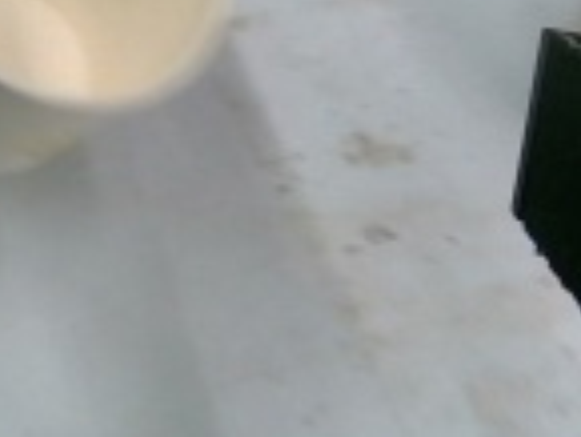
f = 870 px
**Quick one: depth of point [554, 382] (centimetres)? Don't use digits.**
Twenty-four centimetres.

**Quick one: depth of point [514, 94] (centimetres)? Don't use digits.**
Thirty centimetres.

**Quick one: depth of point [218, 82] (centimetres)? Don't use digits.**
Twenty-nine centimetres.

